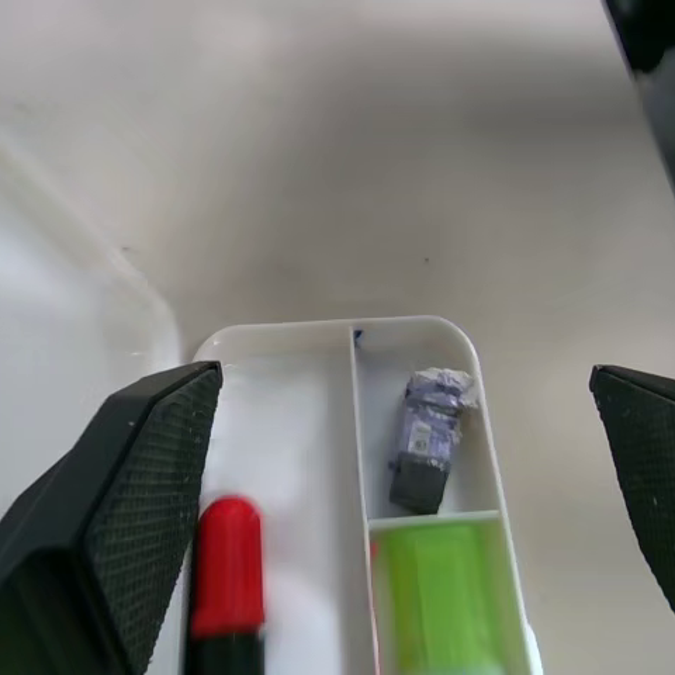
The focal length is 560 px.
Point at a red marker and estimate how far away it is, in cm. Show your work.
Position in the image: (227, 598)
Endpoints: (194, 585), (262, 585)
Apparent size = 262 - 194 = 68 px
True size ≈ 1.9 cm
Depth = focal length × true size / apparent size = 560 × 1.9 / 68 = 15.6 cm
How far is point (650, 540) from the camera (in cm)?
8.3
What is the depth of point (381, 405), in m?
0.188
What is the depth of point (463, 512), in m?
0.178
